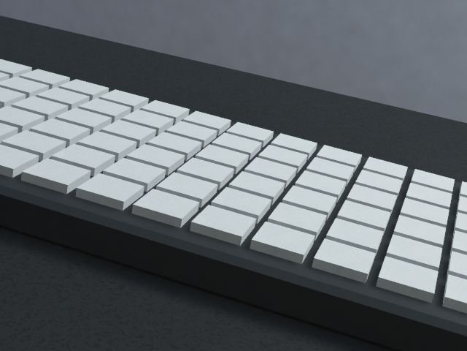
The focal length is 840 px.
[request] Camera distance of the surface at 92,24, in centimetres?
[reply] 303.7 cm
[request] What is the direct line distance between the surface at 92,24 and the surface at 121,135, in centimetres?
[reply] 281.2 cm
[request] what is distance of the surface at 66,66 to the camera
Give it in centimetres.
[reply] 45.6 cm
[request] How far is it from the surface at 282,114 over to the surface at 400,222, in centimetres?
[reply] 17.3 cm
